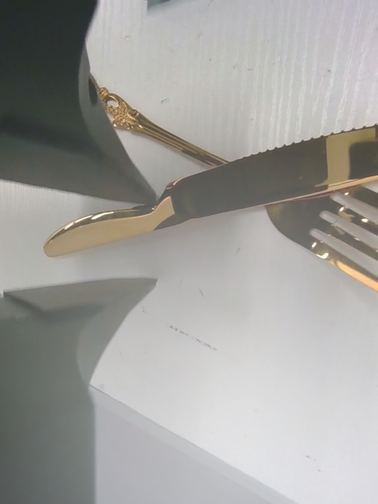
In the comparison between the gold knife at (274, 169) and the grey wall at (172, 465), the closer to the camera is the gold knife.
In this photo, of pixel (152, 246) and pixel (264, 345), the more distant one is pixel (152, 246).
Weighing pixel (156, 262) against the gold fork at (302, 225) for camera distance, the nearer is the gold fork at (302, 225).
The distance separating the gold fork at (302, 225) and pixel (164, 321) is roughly 8.0 centimetres.
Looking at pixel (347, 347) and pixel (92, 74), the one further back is pixel (92, 74).
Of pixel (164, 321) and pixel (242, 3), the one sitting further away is pixel (164, 321).
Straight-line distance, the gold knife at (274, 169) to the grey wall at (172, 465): 15.4 centimetres.
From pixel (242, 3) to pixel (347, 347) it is 13.2 centimetres.
